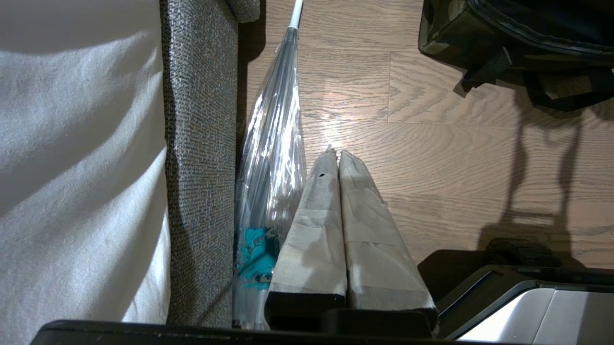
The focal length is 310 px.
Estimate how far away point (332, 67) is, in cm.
58.5
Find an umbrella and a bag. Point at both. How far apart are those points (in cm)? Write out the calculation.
Umbrella: at (271, 166), depth: about 53.1 cm
Bag: at (497, 37), depth: about 45.0 cm
Offset in the image plane: about 38.5 cm
Depth offset = 53.1 - 45.0 = 8.1 cm
Straight-line distance = sqrt(offset in the image plane^2 + depth offset^2) = sqrt(38.5^2 + 8.1^2) = 39.3 cm
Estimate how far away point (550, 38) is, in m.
0.42
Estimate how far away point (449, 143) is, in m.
0.58
